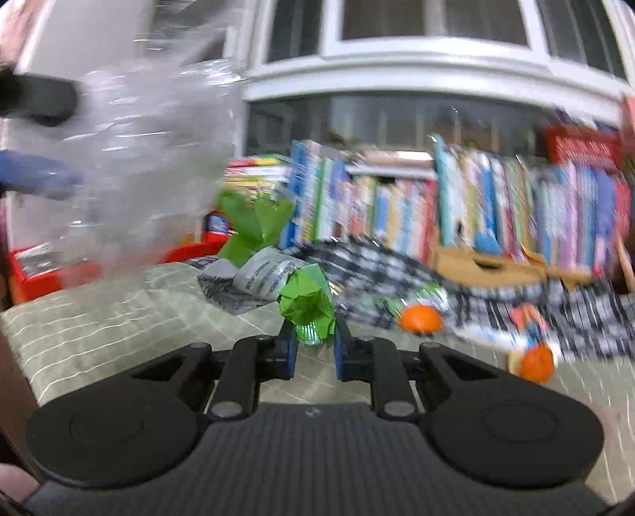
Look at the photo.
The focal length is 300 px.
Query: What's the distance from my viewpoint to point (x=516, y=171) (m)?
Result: Around 0.523 meters.
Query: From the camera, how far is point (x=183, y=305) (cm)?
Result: I'd estimate 37.8 centimeters.
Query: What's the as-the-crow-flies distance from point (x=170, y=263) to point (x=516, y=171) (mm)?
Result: Around 750 millimeters, point to point.
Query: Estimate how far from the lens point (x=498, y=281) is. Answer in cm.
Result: 50.5 centimeters or so.
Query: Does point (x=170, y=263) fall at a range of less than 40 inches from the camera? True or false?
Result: true
